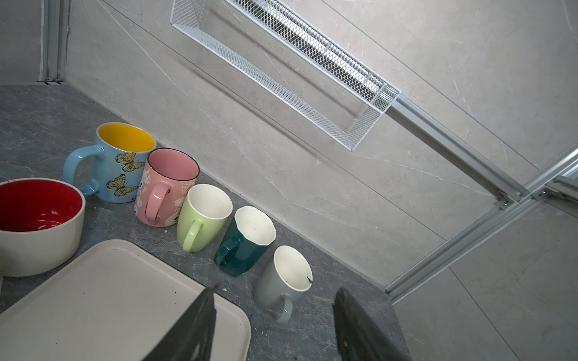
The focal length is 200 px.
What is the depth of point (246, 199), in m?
0.626
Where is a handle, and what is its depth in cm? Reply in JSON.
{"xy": [161, 188], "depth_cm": 30.8}
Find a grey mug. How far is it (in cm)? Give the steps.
Position in the image: (274, 300)
Endpoints: (263, 270), (301, 295)
Size in the image = √((301 - 263)² + (295 - 270)²) = 45 px
Real size ≈ 7.4 cm
Distance = focal length × real size / size in the image = 200 × 7.4 / 45 = 32.9 cm
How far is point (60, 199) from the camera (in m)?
0.268
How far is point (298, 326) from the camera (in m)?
0.395
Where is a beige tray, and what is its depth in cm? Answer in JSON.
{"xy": [105, 309], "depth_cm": 26.0}
